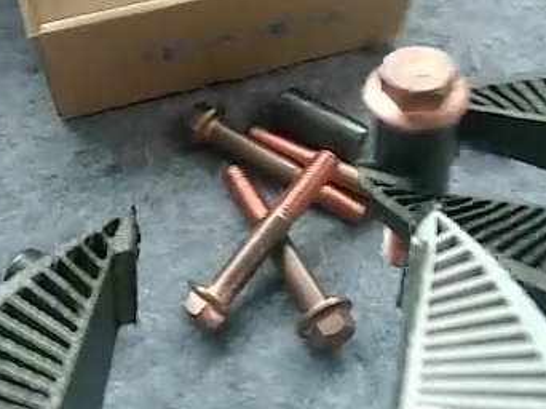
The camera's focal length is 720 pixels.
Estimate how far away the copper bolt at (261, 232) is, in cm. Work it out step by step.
True size ~ 7.1 cm
Edge pixels: (198, 318), (321, 152)
Size in the image = sqrt((321 - 198)**2 + (318 - 152)**2) = 207 px
Distance = focal length * true size / size in the image = 720 * 7.1 / 207 = 24.7 cm
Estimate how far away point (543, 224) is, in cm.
14.2
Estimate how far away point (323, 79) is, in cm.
30.3
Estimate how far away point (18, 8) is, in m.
0.336
